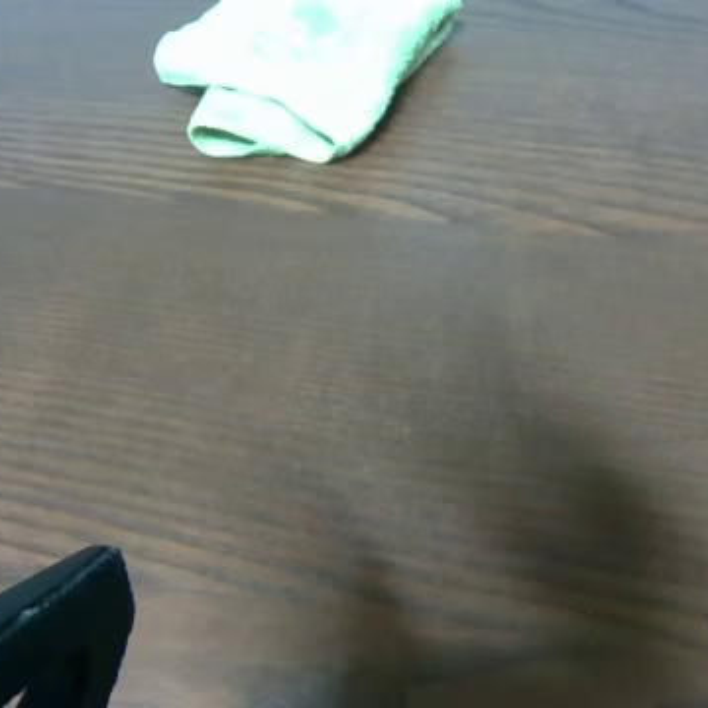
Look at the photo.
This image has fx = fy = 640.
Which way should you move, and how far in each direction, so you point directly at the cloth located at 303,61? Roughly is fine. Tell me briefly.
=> That's 6 cm left and 6 cm up.
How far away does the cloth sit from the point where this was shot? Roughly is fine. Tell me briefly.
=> I'd say 34 cm.
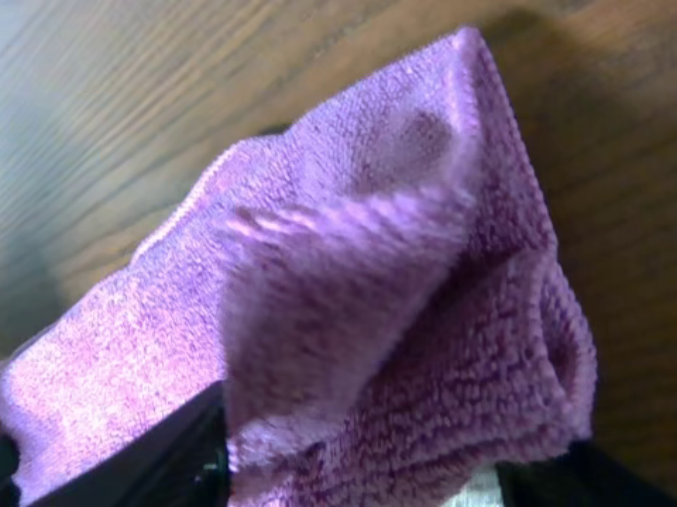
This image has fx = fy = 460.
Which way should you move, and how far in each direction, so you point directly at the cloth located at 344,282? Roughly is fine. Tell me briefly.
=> That's 0 cm left and 3 cm up.
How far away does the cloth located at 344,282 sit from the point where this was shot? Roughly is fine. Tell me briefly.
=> I'd say 9 cm.
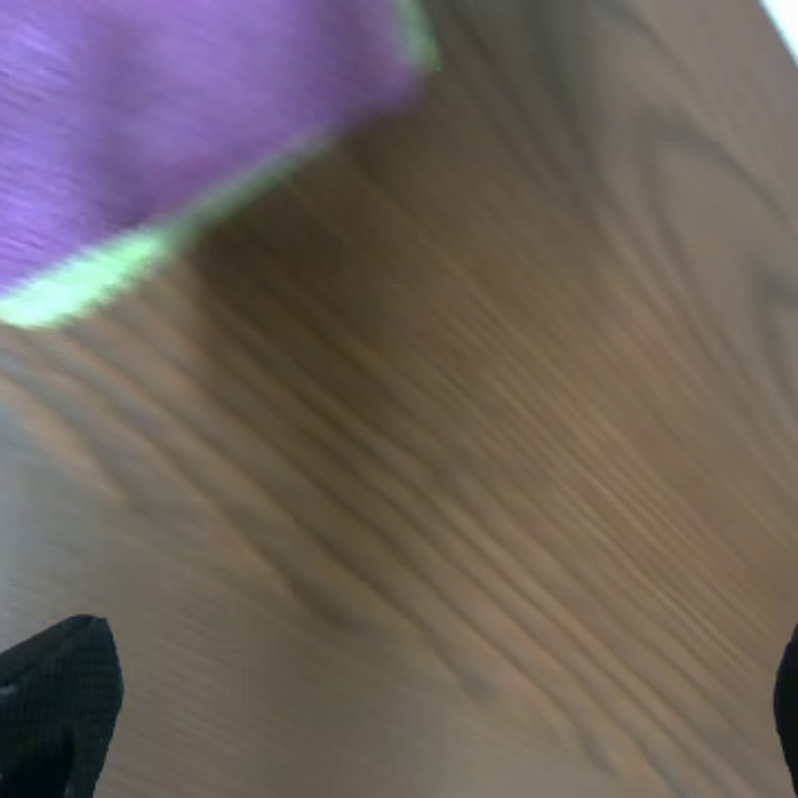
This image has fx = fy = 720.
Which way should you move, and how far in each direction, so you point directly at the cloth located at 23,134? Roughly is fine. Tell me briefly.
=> That's 9 cm left and 6 cm up.
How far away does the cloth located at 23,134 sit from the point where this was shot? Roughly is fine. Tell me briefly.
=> I'd say 15 cm.
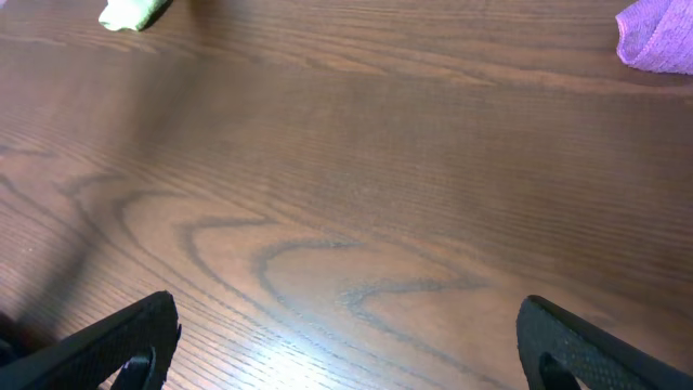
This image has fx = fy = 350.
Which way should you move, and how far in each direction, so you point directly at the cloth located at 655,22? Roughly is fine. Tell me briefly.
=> That's 24 cm right and 8 cm up.
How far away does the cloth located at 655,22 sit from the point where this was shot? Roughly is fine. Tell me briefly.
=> I'd say 27 cm.
